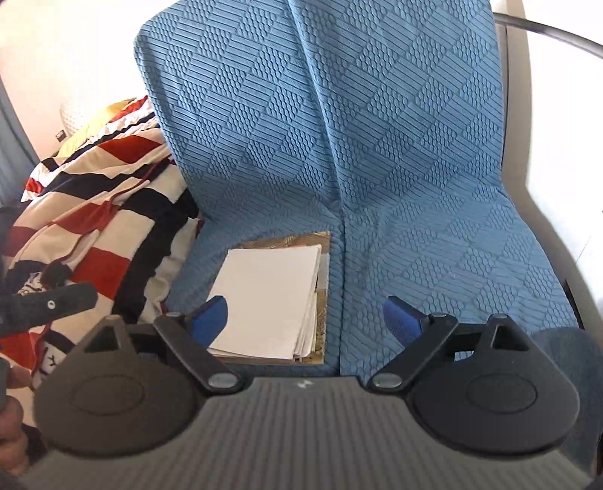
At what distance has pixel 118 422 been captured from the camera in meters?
0.036

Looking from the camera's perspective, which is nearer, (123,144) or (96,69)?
(123,144)

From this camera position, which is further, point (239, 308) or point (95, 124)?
point (95, 124)

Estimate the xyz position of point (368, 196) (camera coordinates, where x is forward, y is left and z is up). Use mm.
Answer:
(564, -126, 78)

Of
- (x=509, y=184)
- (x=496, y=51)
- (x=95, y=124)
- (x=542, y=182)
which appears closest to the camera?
(x=496, y=51)

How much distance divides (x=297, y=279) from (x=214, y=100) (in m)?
0.392

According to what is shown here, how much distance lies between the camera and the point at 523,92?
0.412 metres

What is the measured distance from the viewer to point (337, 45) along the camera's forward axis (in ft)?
1.275

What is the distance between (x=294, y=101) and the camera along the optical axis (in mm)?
488

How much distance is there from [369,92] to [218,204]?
17.15 inches

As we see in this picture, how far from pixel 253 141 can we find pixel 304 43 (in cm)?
23.4

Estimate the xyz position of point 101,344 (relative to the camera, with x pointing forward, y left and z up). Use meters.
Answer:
(0.061, 0.060, -0.032)

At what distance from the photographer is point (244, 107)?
0.511 metres

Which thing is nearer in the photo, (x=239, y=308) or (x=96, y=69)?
(x=239, y=308)

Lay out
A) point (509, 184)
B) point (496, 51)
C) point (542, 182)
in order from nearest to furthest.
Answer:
point (496, 51), point (542, 182), point (509, 184)

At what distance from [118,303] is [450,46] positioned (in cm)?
74.3

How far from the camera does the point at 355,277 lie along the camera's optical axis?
0.456 meters

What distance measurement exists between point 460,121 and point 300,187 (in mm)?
371

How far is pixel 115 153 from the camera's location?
645 millimetres

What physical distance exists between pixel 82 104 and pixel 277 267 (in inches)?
95.79

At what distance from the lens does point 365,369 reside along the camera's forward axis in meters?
0.332

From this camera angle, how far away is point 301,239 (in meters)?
0.551

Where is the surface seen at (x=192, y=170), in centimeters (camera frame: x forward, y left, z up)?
(61.5, 27.2, 15.1)
